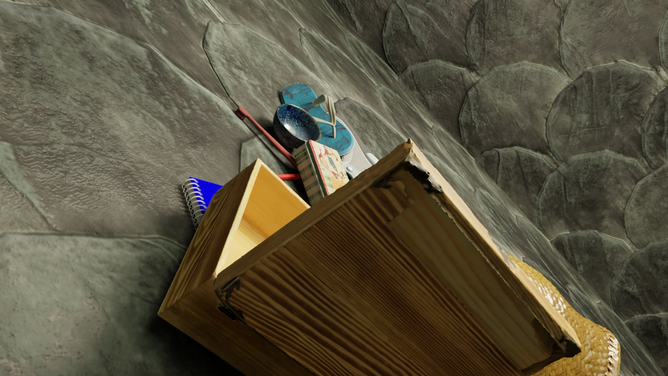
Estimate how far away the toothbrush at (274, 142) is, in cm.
98.5
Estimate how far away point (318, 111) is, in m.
1.112
